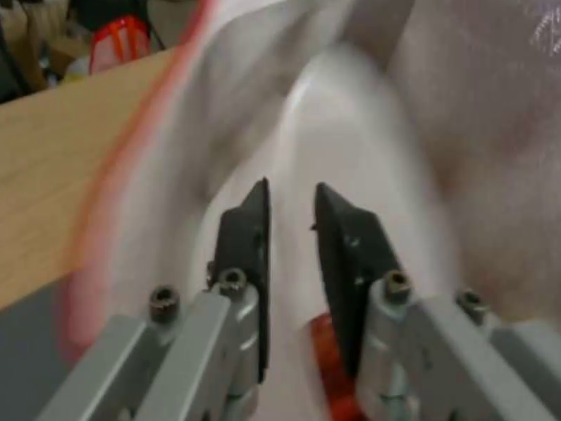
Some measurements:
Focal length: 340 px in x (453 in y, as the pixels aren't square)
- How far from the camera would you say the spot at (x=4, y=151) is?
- Roughly 44 centimeters from the viewpoint.
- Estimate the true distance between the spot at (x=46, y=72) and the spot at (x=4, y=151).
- It comes to 121 centimeters.
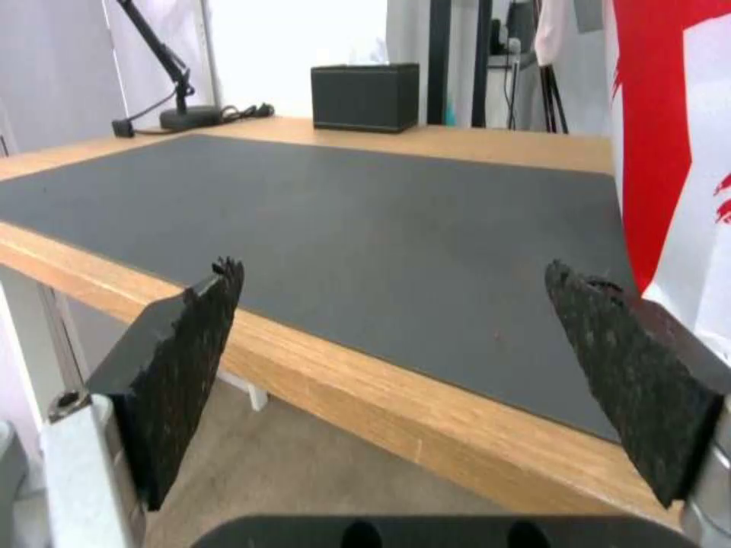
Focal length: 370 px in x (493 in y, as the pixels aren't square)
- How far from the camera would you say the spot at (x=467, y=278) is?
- Roughly 32 centimeters from the viewpoint.
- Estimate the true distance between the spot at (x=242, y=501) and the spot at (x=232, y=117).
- It comes to 87 centimeters.
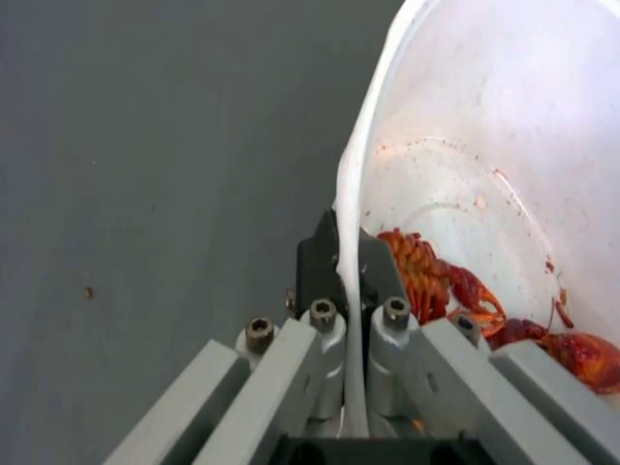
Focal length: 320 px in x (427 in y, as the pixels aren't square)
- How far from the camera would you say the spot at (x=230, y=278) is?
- Roughly 16 centimeters from the viewpoint.
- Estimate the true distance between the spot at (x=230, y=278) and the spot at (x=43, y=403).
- It comes to 9 centimeters.
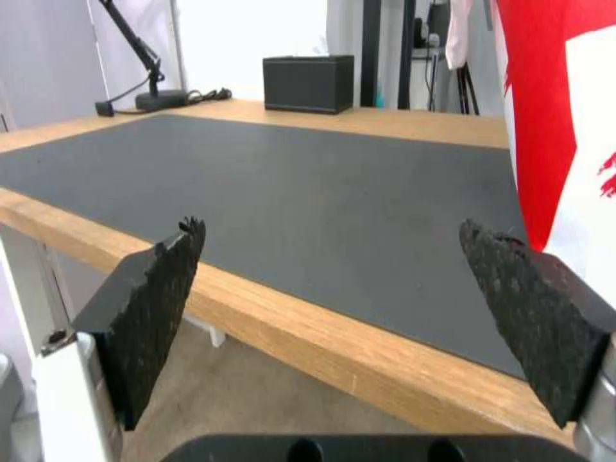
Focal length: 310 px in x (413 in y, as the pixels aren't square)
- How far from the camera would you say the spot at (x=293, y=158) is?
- Roughly 53 centimeters from the viewpoint.
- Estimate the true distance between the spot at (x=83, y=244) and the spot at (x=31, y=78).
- It comes to 97 centimeters.
